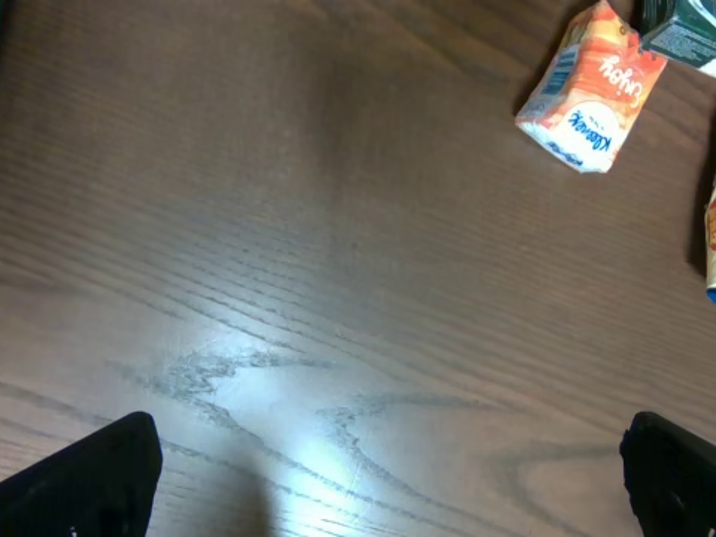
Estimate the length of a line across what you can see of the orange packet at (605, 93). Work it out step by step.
Real size ~ 5.3 cm
Edges: (551, 62), (639, 113)
Apparent size = sqrt((639 - 551)**2 + (113 - 62)**2) = 102 px
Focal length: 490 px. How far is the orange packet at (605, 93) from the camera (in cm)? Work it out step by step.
Depth = focal length * real size / apparent size = 490 * 5.3 / 102 = 25.5 cm
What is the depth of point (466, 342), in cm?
29.5
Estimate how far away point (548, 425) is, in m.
0.310
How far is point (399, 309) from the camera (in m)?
0.286
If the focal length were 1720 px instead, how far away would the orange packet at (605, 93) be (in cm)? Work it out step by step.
Depth = focal length * real size / apparent size = 1720 * 5.3 / 102 = 89.4 cm
